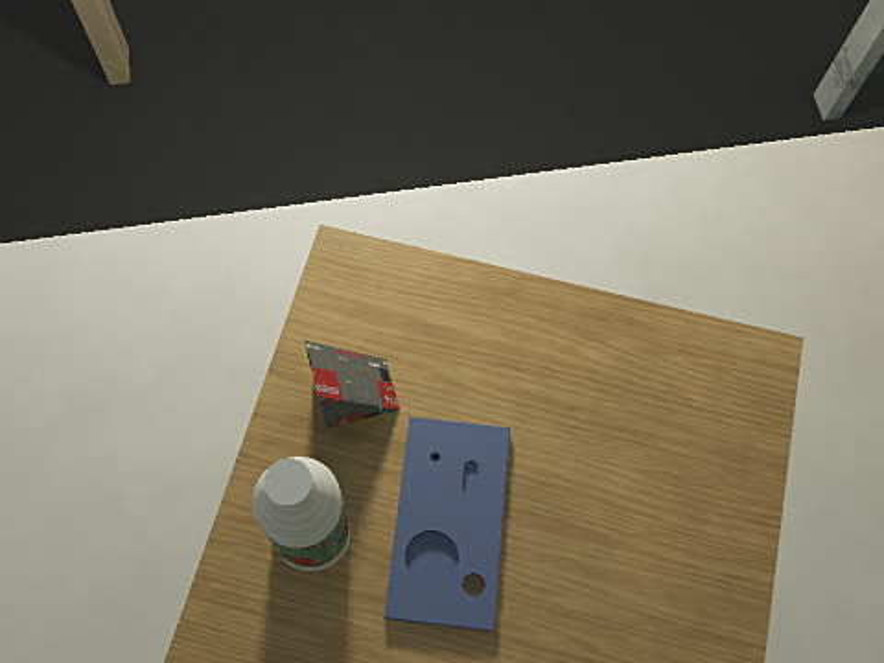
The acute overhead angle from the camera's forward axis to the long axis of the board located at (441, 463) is 3°.
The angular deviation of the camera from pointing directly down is 24°.
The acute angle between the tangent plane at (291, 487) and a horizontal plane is 0°.
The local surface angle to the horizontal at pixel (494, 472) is 0°.
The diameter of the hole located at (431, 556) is 4 cm.
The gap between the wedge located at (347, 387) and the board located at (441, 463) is 1 cm.
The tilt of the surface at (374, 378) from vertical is 38°.
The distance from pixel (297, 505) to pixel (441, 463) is 18 cm.
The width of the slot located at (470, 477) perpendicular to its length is 1 cm.
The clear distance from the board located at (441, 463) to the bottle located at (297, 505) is 3 cm.
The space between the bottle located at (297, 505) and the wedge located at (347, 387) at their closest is 5 cm.
